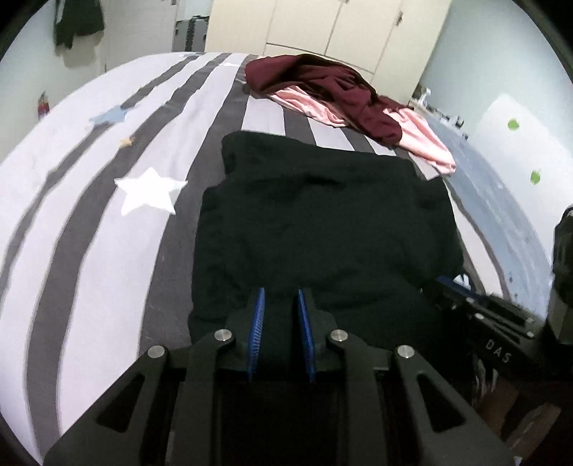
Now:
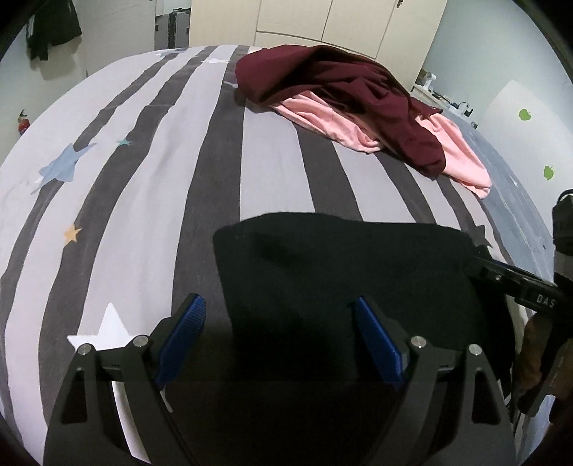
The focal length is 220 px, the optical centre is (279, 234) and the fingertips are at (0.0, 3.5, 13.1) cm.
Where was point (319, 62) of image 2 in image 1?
[303, 65]
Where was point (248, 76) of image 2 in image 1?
[252, 74]
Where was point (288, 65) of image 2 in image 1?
[282, 68]
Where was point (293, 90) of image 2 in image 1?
[284, 84]
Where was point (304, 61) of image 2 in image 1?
[293, 65]
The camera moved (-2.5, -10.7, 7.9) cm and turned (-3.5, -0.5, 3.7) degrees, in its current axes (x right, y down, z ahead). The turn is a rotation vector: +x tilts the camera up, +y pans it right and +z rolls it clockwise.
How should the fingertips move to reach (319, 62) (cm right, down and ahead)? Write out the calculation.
In image 1: (303, 65)
Lens distortion: too large to triangulate
Depth ~ 21.1 cm
Right of the camera ~ 5.0 cm
Down from the camera ~ -21.7 cm
Offset = (right, down, depth) - fingertips = (5.0, -21.7, 21.1) - (0.0, 3.5, 13.1) = (5.0, -25.2, 8.0) cm
Between the fingers? no
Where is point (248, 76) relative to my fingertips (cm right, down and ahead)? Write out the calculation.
In image 1: (252, 74)
Lens distortion: too large to triangulate
Depth ~ 22.8 cm
Right of the camera ~ -4.1 cm
Down from the camera ~ -20.4 cm
Offset = (right, down, depth) - fingertips = (-4.1, -20.4, 22.8) - (0.0, 3.5, 13.1) = (-4.1, -23.9, 9.7) cm
Between the fingers? no
